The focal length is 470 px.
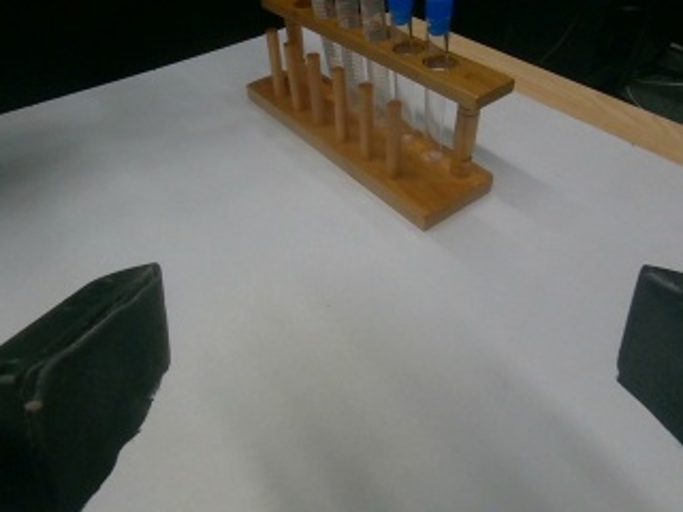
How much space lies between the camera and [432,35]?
0.932 feet

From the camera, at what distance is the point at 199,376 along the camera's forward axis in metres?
0.243

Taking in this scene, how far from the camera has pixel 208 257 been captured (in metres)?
0.302

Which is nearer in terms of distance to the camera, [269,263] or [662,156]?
[269,263]

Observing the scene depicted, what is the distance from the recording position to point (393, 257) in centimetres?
29.5

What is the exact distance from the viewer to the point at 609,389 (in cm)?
22.8

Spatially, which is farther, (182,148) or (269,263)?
(182,148)

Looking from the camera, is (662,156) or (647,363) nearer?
(647,363)

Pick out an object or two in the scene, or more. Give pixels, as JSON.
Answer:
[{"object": "rack", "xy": [374, 118]}]

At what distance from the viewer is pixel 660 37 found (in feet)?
5.107

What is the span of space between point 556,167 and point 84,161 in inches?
14.91

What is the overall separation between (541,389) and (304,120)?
0.273 meters

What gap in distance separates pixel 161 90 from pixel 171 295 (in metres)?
0.273

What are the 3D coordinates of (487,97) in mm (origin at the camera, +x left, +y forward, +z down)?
(-85, 269, -93)

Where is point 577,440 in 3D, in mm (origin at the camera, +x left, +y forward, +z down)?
(-109, 212, 85)

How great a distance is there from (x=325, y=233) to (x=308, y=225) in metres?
0.015

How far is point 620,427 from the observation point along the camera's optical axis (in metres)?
0.214

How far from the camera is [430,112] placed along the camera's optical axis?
31.8 cm
